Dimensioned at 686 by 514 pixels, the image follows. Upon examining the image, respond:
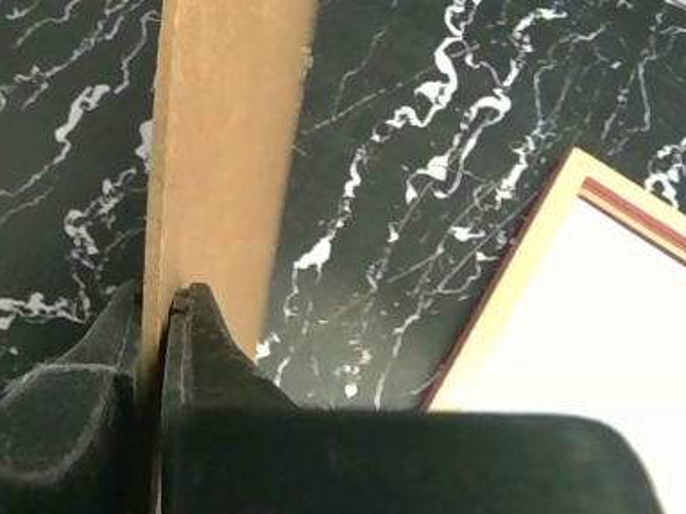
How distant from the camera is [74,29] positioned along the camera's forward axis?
1.635 feet

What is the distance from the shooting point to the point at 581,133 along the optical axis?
0.580 meters

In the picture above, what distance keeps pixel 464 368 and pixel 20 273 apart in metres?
0.263

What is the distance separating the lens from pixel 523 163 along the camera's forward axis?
1.827 feet

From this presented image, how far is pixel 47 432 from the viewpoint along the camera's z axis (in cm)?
7.4

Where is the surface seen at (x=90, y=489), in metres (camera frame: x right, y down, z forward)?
(-0.021, 0.019, 0.063)

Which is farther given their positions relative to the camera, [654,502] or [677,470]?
[677,470]

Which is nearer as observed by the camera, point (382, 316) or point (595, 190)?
point (382, 316)

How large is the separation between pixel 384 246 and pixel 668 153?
0.232m

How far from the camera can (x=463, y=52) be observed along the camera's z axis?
0.579 metres

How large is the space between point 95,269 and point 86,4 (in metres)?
0.197

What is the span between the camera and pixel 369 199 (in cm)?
51.3

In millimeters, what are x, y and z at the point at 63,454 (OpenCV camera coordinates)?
(-25, 18, 67)

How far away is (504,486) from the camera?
3.4 cm

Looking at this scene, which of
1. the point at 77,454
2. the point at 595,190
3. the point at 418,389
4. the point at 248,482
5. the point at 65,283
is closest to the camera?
the point at 248,482

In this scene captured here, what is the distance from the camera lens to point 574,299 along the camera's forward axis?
1.705 ft

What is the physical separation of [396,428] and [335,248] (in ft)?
1.505

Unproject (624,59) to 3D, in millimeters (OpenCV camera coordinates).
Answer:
(206, -149, 618)

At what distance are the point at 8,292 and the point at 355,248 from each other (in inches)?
8.38

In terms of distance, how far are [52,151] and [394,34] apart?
261mm

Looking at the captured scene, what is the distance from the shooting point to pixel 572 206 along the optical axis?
544 mm

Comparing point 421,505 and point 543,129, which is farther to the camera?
point 543,129

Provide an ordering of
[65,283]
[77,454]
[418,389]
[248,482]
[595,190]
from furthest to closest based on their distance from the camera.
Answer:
[595,190]
[418,389]
[65,283]
[77,454]
[248,482]
